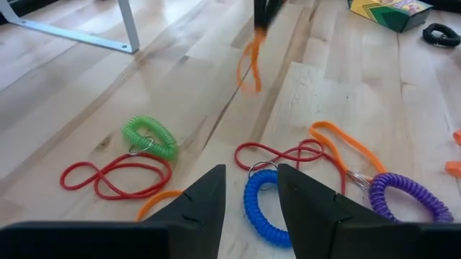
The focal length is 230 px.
To crop away whatever lies beyond the green coil near (150,137), on the side opposite the purple coil near (407,198), which edge of the image would you trim, left or right? -> left
To grab the green coil near (150,137) from the side while staying clear of the blue coil near (263,205), approach from its left or right side, camera's view? -> left
If the blue coil near (263,205) is handed over to where the purple coil near (407,198) sits, which way does it travel in the image, right or left? -> right
